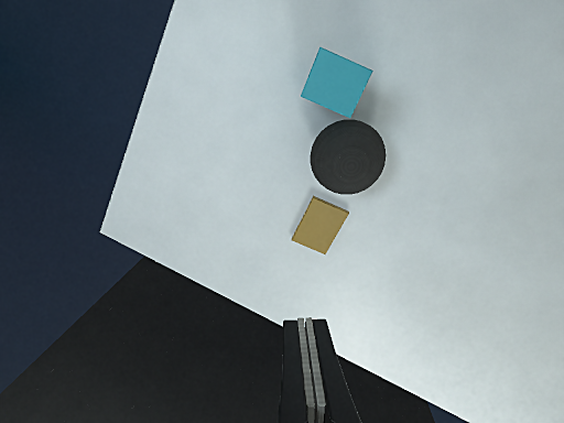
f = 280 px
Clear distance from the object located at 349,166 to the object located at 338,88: 0.6cm
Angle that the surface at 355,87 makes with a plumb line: 90°
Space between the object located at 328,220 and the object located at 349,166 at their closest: 2.9cm
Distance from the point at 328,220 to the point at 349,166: 9.6cm
